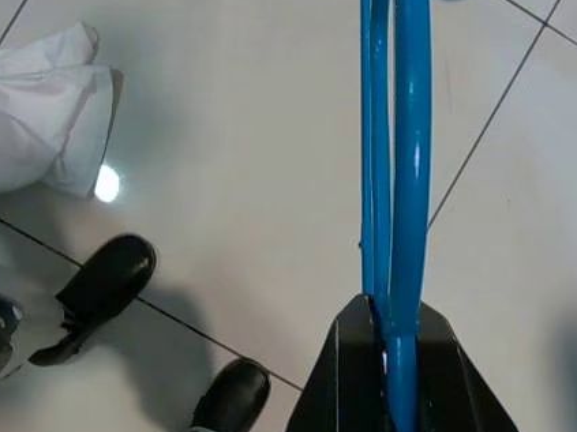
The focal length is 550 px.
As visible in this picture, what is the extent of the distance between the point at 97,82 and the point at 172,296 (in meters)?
0.278

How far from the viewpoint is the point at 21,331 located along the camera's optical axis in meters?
0.437

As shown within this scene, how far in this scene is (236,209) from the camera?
69.8 cm

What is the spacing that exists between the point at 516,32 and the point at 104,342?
26.46 inches

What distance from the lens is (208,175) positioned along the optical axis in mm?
701

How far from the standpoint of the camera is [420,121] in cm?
7.2

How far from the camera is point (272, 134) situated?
711 millimetres

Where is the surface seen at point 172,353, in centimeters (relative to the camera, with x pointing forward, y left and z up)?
(68.6, 14.3, -17.0)

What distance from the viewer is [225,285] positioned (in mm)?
692

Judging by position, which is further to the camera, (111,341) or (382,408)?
(111,341)

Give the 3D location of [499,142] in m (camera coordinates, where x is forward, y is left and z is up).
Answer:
(0.724, -0.284, 0.100)

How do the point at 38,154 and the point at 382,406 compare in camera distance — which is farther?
the point at 38,154

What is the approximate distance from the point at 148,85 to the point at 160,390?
14.86 inches

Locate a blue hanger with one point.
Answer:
(408, 123)

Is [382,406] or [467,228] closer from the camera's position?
[382,406]

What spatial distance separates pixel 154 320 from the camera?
27.04 inches

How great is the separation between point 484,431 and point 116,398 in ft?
2.221

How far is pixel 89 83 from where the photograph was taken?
2.303 ft
